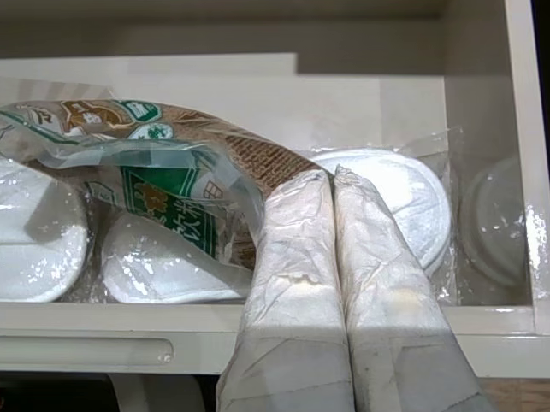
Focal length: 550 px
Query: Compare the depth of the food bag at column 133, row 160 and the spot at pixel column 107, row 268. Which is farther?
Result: the spot at pixel column 107, row 268
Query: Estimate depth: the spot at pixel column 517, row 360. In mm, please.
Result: 266 mm
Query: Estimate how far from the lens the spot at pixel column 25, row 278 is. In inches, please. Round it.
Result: 16 in
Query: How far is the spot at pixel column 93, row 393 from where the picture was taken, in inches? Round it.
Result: 22 in
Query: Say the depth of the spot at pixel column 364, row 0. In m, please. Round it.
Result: 0.47 m
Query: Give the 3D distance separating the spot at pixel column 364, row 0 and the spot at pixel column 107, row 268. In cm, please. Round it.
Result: 30 cm
